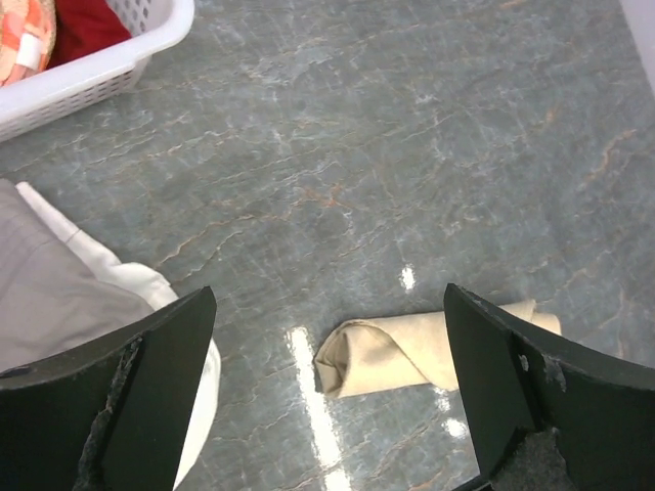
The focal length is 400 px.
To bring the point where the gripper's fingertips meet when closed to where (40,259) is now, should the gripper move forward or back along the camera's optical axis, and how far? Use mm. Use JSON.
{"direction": "forward", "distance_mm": 100}

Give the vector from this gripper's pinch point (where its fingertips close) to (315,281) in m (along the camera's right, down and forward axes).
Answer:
(-0.015, 0.013, 0.222)

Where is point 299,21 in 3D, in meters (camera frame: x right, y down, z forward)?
(-0.036, -0.238, 0.421)

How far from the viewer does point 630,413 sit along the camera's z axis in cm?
5.6

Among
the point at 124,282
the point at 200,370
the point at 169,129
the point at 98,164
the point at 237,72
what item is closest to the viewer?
the point at 200,370

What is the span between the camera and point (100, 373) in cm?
7.7

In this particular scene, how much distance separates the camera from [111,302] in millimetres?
262

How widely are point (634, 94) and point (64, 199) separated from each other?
2.578ft

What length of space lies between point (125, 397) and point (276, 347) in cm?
26.6

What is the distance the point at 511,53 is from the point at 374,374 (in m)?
0.47

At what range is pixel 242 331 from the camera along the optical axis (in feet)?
1.11

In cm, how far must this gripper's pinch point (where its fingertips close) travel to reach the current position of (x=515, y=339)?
7.1

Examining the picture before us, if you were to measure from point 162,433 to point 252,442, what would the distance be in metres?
0.25

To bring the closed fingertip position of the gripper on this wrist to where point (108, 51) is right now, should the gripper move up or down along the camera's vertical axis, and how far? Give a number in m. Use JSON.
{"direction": "up", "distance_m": 0.130}

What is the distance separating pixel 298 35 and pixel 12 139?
0.903 ft

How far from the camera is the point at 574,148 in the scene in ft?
1.80

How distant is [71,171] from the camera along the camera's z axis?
0.31 metres

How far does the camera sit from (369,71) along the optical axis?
1.453 ft

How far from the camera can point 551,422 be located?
77 mm

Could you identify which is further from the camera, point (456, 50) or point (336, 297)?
point (456, 50)

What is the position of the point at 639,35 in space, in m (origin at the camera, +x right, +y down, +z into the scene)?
(0.520, -0.361, 0.677)

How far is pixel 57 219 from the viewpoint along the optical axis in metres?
0.29

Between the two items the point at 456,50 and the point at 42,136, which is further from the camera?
the point at 456,50

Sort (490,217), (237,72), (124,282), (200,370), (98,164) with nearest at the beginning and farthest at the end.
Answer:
(200,370), (124,282), (98,164), (237,72), (490,217)

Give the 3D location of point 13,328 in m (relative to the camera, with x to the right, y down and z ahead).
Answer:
(-0.206, 0.053, 0.256)

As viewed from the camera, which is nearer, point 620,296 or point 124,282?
point 124,282
